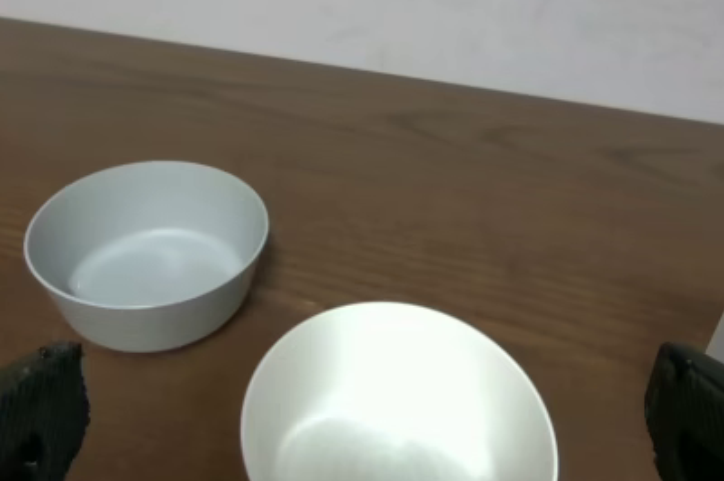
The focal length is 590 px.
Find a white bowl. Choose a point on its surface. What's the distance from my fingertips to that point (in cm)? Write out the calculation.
Where the fingertips would meet: pixel (351, 375), depth ≈ 9.5 cm
White bowl: pixel (393, 405), depth ≈ 27.5 cm
Ahead = object depth − fingertip depth = 27.5 − 9.5 = 18.0 cm
Right of the fingertips ≈ 1.8 cm
Down from the fingertips ≈ 7.8 cm
Total distance = √(ahead² + right² + down²) = √(18.0² + 1.8² + 7.8²) = 19.7 cm
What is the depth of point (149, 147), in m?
0.453
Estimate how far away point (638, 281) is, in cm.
37.6
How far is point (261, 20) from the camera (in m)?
0.603
